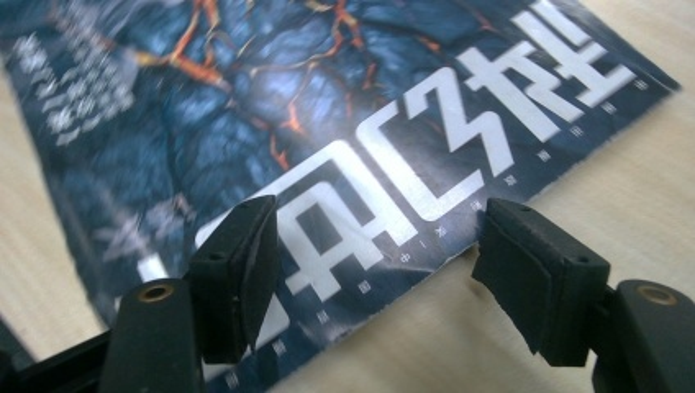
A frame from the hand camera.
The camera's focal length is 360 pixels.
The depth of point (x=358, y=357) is 11 cm.
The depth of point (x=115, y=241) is 11 cm.
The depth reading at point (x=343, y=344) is 11 cm.
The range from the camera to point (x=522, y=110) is 12 cm.
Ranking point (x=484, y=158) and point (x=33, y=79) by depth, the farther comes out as point (x=33, y=79).
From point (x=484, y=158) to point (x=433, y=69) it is 4 cm.
